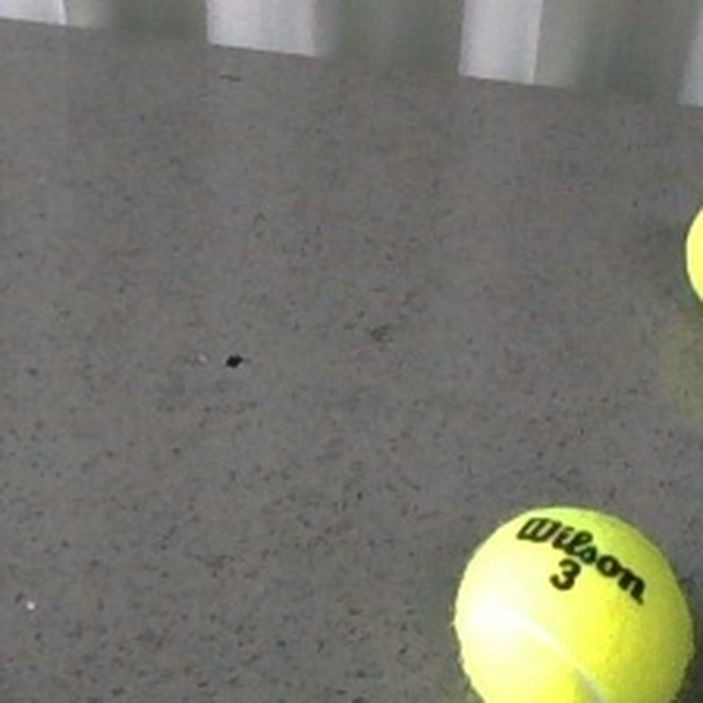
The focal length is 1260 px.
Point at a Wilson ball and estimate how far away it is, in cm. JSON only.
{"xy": [572, 626], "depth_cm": 35.1}
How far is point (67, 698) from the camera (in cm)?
38.2
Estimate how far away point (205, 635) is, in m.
0.404
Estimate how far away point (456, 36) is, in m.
0.742
